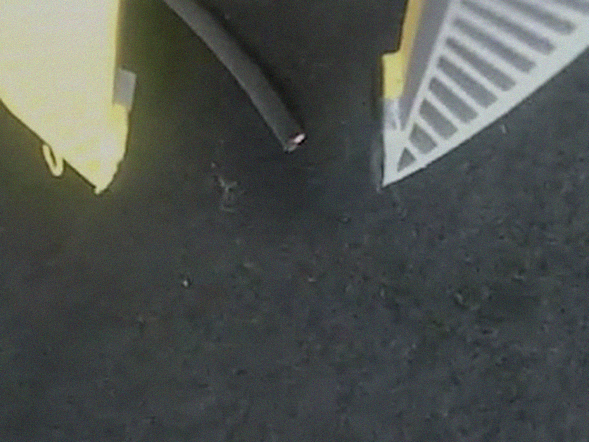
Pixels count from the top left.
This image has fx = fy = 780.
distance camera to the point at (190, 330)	14 centimetres.
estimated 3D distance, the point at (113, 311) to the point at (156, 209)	2 centimetres.
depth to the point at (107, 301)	15 centimetres.
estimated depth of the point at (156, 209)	15 centimetres.
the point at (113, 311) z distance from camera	15 centimetres.
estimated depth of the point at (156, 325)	14 centimetres.
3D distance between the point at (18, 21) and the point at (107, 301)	6 centimetres.
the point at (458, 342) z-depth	14 centimetres.
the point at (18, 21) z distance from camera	9 centimetres.
